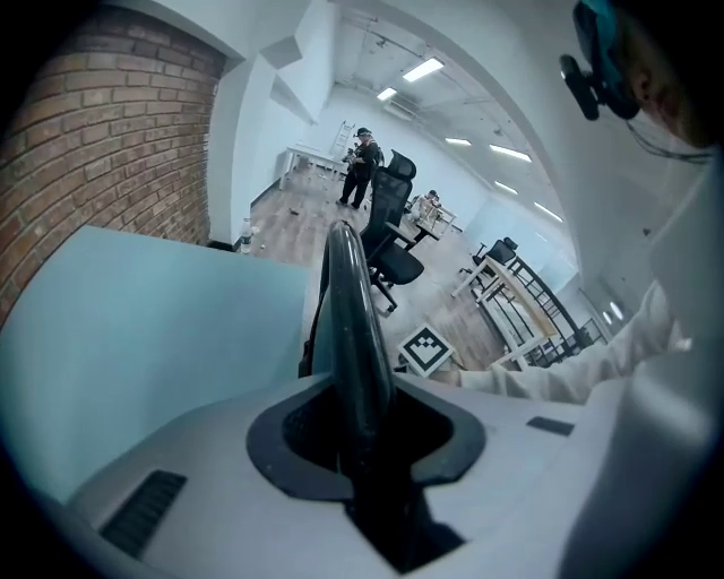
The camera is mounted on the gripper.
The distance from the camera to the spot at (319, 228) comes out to 2.23m.
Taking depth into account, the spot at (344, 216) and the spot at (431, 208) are 2.60m apart.
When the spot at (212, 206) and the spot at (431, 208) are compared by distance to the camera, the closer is the spot at (212, 206).
